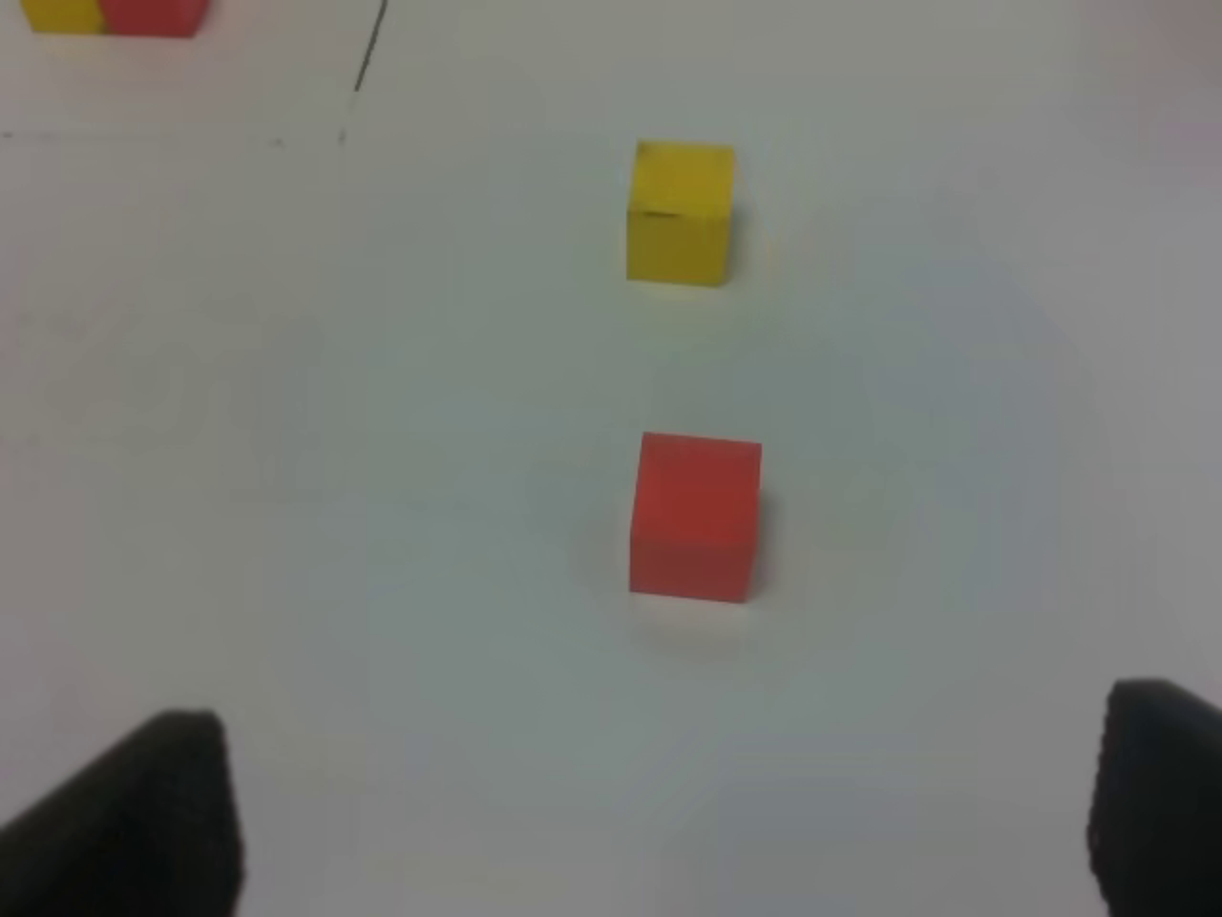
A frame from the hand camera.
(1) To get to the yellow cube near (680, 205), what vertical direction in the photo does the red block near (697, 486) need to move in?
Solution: up
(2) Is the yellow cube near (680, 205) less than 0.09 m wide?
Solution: Yes.
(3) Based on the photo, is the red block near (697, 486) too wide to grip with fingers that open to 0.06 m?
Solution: No.
